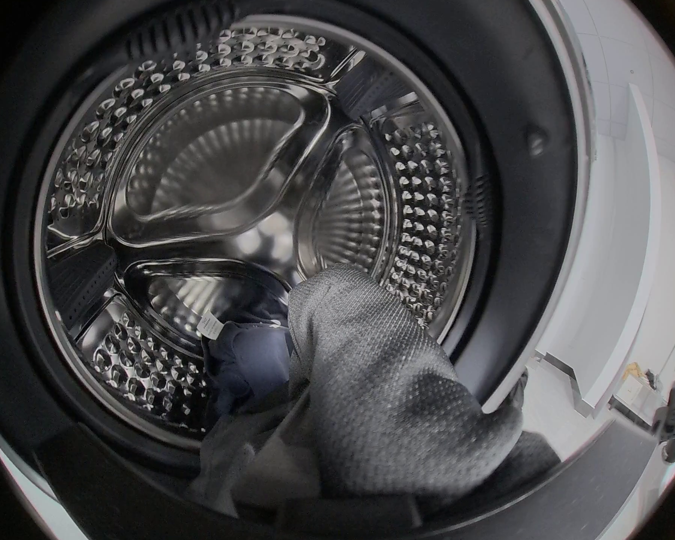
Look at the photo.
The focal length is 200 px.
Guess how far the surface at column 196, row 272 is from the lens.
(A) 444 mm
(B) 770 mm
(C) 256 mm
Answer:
(C) 256 mm
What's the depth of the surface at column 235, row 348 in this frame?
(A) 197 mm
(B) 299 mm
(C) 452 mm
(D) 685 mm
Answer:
(A) 197 mm
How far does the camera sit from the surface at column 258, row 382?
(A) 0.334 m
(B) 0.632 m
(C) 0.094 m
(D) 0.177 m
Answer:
(D) 0.177 m
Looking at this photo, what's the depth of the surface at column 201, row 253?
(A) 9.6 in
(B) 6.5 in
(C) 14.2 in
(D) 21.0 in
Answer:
(A) 9.6 in
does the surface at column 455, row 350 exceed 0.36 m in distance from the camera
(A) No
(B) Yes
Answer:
(A) No
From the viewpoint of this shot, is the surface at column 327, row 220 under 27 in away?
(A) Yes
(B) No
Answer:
(A) Yes
